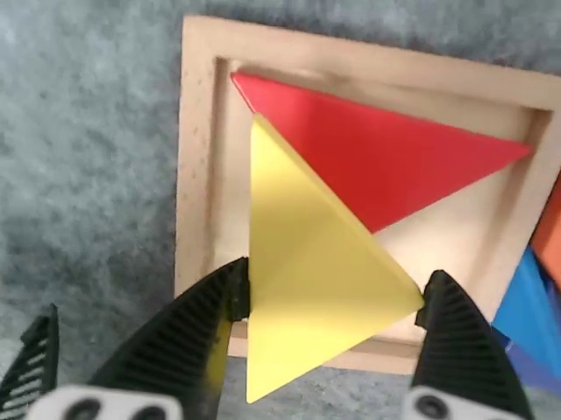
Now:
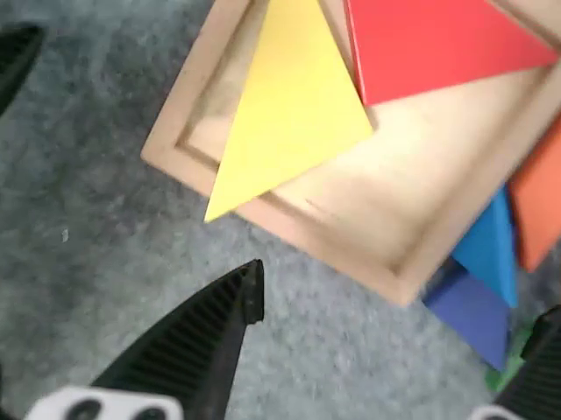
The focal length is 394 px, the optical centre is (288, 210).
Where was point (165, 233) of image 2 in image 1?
[225, 382]
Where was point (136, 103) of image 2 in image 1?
[154, 295]
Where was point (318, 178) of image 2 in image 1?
hidden
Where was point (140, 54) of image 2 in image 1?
[139, 258]
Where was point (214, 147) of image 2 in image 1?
hidden
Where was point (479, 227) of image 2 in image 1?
[513, 297]
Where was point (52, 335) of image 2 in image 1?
out of view
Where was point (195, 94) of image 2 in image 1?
[198, 275]
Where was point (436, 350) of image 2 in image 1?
hidden
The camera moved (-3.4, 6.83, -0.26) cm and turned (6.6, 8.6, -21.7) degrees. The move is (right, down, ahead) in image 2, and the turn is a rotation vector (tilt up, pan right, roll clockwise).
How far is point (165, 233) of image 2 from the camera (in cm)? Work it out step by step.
Match in image 1: (225, 382)
Lens distortion: small
With the camera's turn undone = (225, 382) rotated by (-6.6, -8.6, 21.7) degrees = (82, 396)
Disparity in y = 396 - 233 = 163 px
Pixels from centre = 396 - 210 = 186 px
Depth = (focal length × move down - pixels from centre × move ahead) / disparity = (394 × 6.83 - 186 × (-0.26)) / 163 = (2691.02 - (-48.36)) / 163 = 2739.38 / 163 = 16.8 cm
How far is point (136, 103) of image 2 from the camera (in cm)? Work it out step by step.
Match in image 1: (154, 295)
Lens distortion: small
With the camera's turn undone = (154, 295) rotated by (-6.6, -8.6, 21.7) degrees = (47, 277)
Disparity in y = 277 - 103 = 174 px
Pixels from centre = 277 - 210 = 67 px
Depth = (focal length × move down - pixels from centre × move ahead) / disparity = (394 × 6.83 - 67 × (-0.26)) / 174 = (2691.02 - (-17.42)) / 174 = 2708.44 / 174 = 15.6 cm
